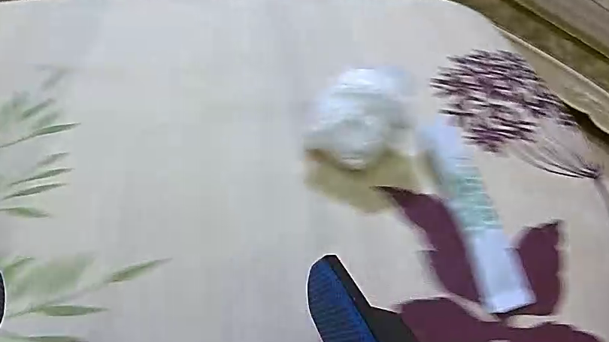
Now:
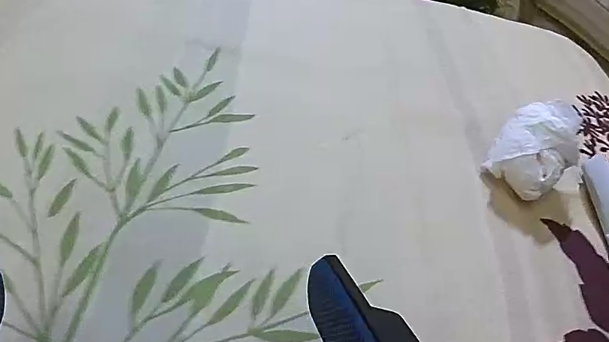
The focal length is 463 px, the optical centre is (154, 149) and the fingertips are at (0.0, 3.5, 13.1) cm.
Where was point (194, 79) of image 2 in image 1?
[30, 99]
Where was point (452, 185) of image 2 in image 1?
[270, 163]
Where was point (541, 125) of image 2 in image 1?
[349, 91]
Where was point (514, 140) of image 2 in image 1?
[325, 110]
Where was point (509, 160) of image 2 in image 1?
[319, 131]
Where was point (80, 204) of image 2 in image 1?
out of view
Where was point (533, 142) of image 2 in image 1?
[344, 109]
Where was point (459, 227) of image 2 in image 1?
[265, 203]
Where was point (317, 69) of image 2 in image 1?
[145, 73]
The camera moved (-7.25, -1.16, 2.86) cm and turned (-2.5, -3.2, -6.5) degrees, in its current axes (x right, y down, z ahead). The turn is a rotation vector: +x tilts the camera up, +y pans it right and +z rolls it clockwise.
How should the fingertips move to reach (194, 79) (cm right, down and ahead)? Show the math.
Same point in image 1: (30, 99)
Lens distortion: small
With the camera's turn undone = (30, 99) rotated by (2.5, 3.2, 6.5) degrees = (64, 67)
Parallax in x = 64 - 194 = -130 px
Pixels from centre = 64 - 154 = -90 px
Depth = (focal length * move right - pixels from centre * move ahead) / parallax = (463 * (-7.25) - (-90) * 2.86) / (-130) = (-3356.75 - (-257.4)) / (-130) = -3099.35 / (-130) = 23.8 cm
Right of the camera = (x - centre x) * depth / focal length = (194 - 154) * 23.8 / 463 = 2.1 cm
Down from the camera = (y - centre y) * depth / focal length = (79 - 149) * 23.8 / 463 = -3.6 cm
Offset = (right, down, depth) - fingertips = (2.1, -3.6, 23.8) - (0.0, 3.5, 13.1) = (2.1, -7.1, 10.7) cm
Between the fingers? no
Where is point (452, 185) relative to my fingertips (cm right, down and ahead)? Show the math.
Same point in image 1: (270, 163)
Lens distortion: too large to triangulate
Depth: about 17.6 cm
Right of the camera: about 13.4 cm
Down from the camera: about 1.6 cm
Offset = (right, down, depth) - fingertips = (13.4, 1.6, 17.6) - (0.0, 3.5, 13.1) = (13.4, -1.9, 4.5) cm
Between the fingers? no
